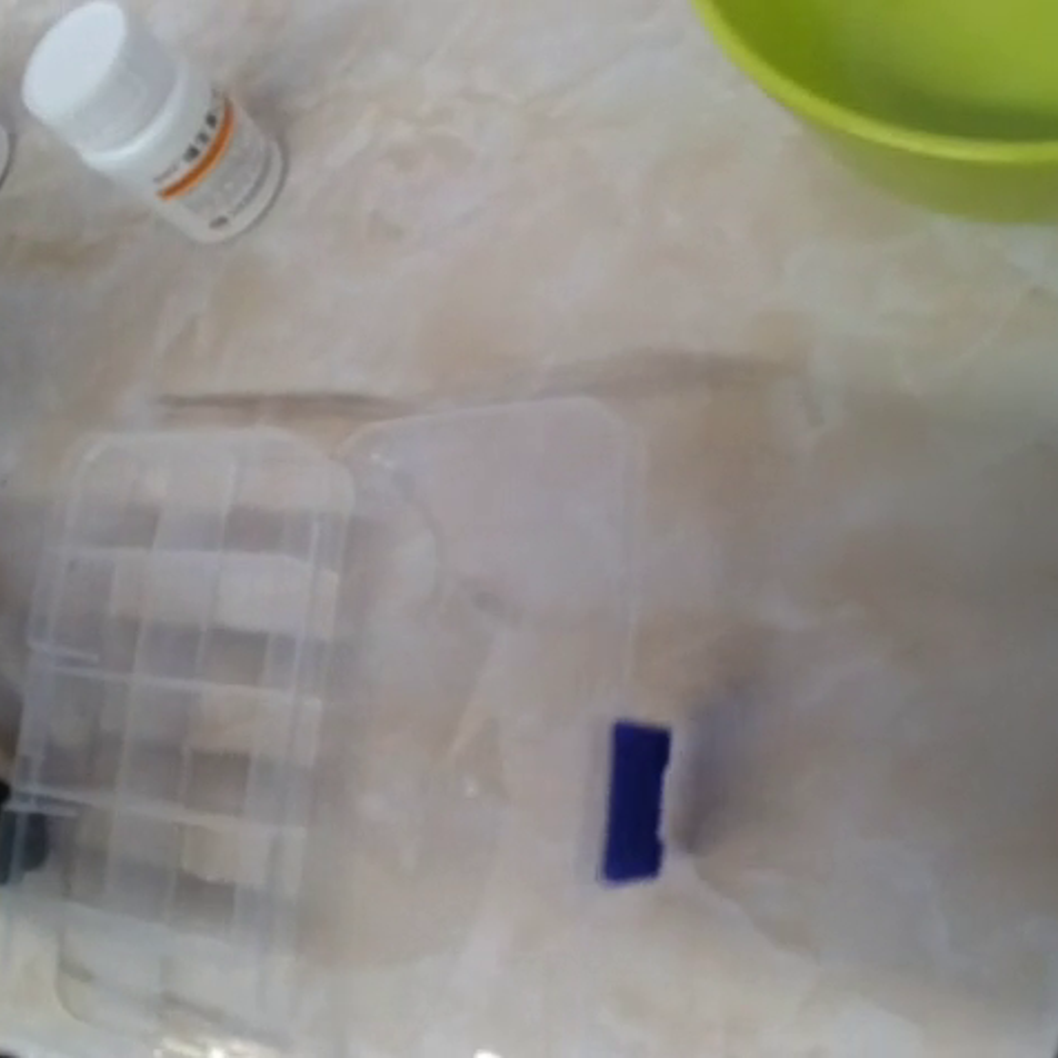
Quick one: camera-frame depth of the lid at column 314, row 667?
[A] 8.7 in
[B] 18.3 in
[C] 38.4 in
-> A
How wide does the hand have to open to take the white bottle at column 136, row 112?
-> 1.2 in
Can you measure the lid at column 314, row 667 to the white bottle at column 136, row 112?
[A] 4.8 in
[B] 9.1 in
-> A
